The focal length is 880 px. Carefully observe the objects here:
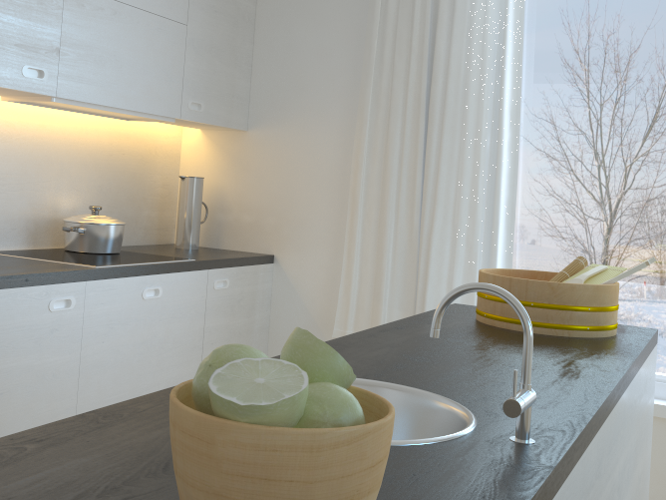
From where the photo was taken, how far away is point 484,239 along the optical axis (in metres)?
3.85

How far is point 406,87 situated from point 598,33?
2.76ft

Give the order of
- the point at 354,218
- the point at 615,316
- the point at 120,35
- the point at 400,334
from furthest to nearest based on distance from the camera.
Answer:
the point at 354,218
the point at 120,35
the point at 615,316
the point at 400,334

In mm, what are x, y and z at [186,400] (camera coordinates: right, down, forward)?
(-140, 143, 853)

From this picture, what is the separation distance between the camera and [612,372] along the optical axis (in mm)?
1898

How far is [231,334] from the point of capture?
158 inches

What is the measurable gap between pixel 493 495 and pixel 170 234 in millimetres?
3629

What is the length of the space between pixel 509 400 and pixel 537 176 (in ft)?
9.15

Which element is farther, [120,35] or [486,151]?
[486,151]

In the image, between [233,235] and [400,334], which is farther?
[233,235]

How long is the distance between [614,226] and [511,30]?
3.04ft

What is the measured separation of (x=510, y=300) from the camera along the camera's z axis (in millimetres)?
1297

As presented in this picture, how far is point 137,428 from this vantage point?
1189 millimetres

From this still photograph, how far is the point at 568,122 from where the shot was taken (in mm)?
3827

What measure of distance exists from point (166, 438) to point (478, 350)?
1025 millimetres

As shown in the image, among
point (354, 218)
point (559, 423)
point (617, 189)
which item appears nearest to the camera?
point (559, 423)

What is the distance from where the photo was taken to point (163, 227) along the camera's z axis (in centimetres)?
445

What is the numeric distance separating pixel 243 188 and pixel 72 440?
131 inches

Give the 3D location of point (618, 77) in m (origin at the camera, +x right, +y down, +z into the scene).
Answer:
(1.20, -0.72, 3.74)

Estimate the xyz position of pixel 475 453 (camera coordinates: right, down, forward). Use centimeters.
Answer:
(19, 27, 122)

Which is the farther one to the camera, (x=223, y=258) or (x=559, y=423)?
(x=223, y=258)

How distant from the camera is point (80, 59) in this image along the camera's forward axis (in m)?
3.18

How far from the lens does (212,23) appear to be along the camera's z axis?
13.0 ft
